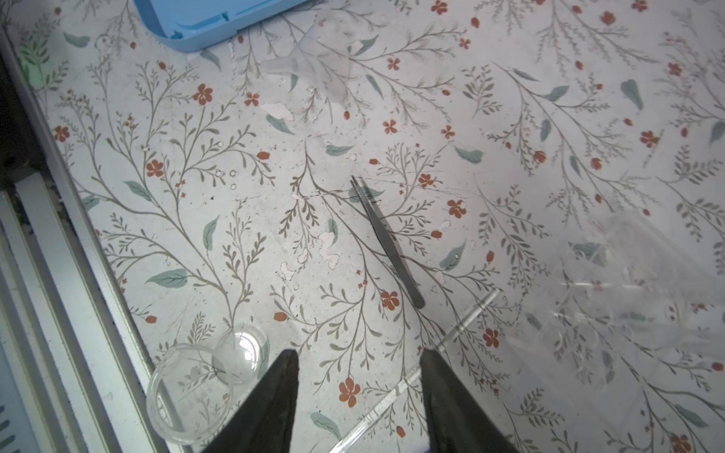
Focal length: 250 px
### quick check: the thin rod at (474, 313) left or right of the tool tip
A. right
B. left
A

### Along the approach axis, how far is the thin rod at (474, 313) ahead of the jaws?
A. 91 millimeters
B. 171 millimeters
A

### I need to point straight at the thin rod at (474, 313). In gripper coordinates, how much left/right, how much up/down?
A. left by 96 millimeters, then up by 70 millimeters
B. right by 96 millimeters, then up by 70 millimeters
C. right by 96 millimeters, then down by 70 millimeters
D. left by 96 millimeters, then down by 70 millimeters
C

